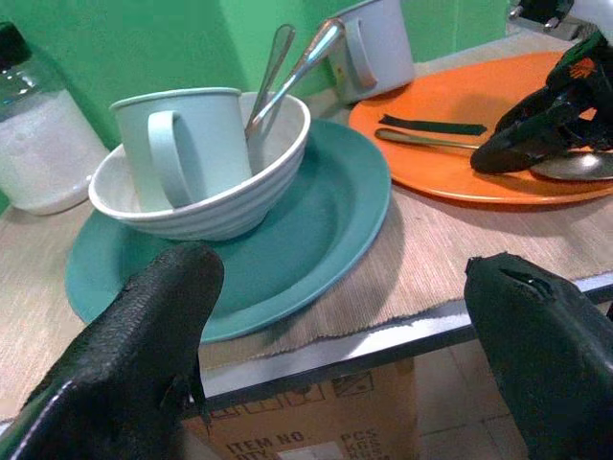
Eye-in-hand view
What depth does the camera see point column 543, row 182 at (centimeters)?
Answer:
24.5
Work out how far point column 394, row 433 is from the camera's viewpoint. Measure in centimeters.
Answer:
60.2
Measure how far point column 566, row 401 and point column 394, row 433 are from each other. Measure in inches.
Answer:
24.3
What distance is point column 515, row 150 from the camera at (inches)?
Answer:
9.3
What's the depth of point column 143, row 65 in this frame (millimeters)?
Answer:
393
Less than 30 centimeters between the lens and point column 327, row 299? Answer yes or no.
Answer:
yes
